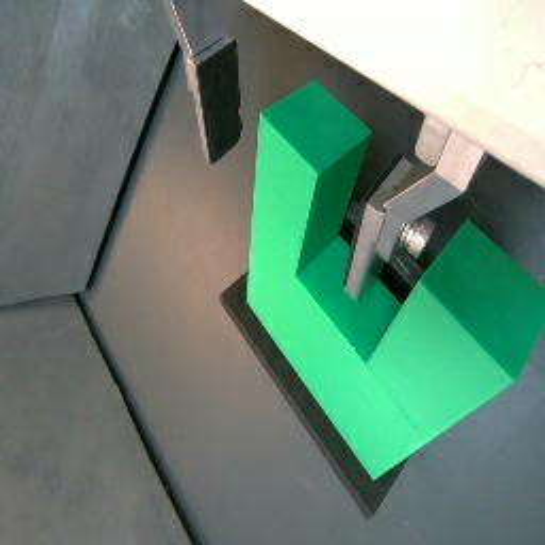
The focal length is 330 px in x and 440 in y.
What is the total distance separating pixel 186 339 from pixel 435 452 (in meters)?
0.185

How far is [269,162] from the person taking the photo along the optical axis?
0.129 metres

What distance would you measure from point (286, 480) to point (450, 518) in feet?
0.323

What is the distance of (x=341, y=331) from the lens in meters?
0.137

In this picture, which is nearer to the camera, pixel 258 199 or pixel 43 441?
pixel 258 199

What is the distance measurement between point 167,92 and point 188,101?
0.026 meters

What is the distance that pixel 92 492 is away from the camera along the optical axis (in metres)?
0.273

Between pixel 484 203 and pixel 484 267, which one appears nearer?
pixel 484 267

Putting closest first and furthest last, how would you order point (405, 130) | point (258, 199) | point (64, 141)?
point (258, 199) < point (405, 130) < point (64, 141)

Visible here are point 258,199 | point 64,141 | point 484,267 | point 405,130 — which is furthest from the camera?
point 64,141

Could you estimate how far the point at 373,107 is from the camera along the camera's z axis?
19.2 centimetres

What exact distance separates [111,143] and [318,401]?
235 millimetres

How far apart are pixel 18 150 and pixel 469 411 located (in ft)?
1.135

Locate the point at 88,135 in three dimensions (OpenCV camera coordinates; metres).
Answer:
(-0.152, -0.087, 0.280)

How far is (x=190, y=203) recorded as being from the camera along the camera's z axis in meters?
0.266

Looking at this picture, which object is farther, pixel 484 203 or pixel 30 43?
pixel 30 43

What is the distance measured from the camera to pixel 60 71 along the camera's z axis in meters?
0.262

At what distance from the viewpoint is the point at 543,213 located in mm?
153

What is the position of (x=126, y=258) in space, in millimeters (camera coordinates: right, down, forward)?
(-130, -9, 308)

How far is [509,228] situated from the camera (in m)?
0.159

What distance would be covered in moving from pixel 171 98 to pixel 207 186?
2.74 inches

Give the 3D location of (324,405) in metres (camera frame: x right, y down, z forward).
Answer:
(0.031, 0.053, 0.175)

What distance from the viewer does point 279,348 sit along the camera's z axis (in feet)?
0.626
